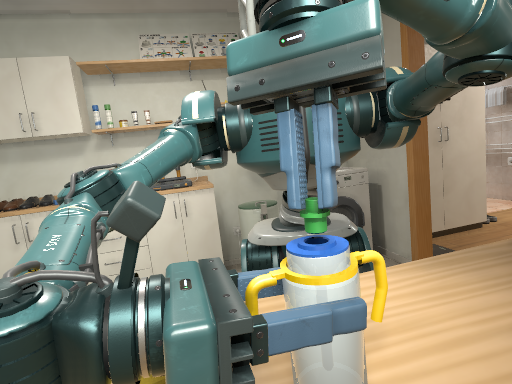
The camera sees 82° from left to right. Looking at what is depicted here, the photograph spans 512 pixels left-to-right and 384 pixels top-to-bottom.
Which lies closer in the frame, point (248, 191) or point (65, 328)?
point (65, 328)

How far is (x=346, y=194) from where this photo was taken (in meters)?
2.485

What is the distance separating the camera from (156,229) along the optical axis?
229.1 centimetres

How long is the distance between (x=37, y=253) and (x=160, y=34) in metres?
2.749

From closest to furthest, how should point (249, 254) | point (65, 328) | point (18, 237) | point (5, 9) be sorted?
1. point (65, 328)
2. point (249, 254)
3. point (18, 237)
4. point (5, 9)

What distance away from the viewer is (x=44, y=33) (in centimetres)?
239.5

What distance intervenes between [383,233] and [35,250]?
9.428ft

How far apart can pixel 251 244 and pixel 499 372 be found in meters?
0.640

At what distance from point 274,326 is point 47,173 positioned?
2.932 metres

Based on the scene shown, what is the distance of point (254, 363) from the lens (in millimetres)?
175

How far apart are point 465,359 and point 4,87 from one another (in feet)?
9.627

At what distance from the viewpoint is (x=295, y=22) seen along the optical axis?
0.202 m

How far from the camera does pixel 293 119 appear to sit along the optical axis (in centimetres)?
21.8

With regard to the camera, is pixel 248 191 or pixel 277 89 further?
pixel 248 191

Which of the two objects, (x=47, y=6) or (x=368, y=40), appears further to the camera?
(x=47, y=6)

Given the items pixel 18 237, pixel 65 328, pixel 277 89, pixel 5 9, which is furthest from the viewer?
pixel 5 9

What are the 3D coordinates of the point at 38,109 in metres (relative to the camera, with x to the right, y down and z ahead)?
(-1.646, -0.624, 2.233)

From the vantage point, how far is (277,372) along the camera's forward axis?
27.4 cm

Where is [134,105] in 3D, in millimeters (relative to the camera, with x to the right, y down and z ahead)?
(-1074, -765, 2609)

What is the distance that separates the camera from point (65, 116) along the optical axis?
2.281 meters

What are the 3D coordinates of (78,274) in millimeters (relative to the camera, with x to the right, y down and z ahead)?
(-110, 51, 183)

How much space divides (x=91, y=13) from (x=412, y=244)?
3260mm

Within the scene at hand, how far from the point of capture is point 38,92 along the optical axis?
2.222 m
